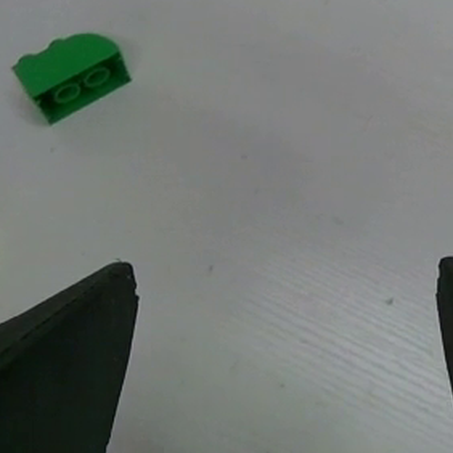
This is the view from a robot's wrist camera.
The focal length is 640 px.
Operator: From the point of view of a person staring straight into this camera, is the green lego at <77, 68> toward their left or right?
Robot: right
Operator: Using clock directions with 12 straight ahead, is the green lego at <77, 68> nearer 9 o'clock or 3 o'clock for someone in front of the camera facing it?
Robot: 3 o'clock
